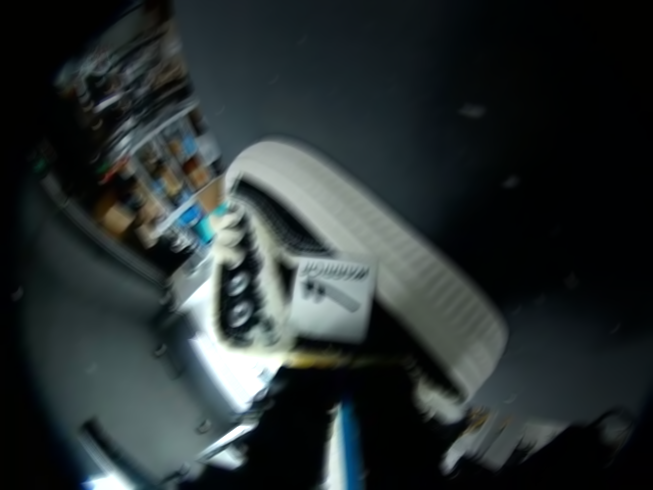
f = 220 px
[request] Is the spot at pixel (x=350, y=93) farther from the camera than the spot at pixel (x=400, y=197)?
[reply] No
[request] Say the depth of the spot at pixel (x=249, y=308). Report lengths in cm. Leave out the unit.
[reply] 9.5
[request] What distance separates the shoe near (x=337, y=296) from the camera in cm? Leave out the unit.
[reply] 8.9
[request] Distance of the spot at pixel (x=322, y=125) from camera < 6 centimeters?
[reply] No
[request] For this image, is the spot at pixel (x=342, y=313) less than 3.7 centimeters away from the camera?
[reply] No
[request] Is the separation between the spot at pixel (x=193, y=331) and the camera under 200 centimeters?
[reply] No
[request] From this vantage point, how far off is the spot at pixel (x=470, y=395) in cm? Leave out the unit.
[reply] 7.6
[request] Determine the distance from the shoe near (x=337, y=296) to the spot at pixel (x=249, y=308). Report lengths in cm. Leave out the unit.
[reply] 4.3
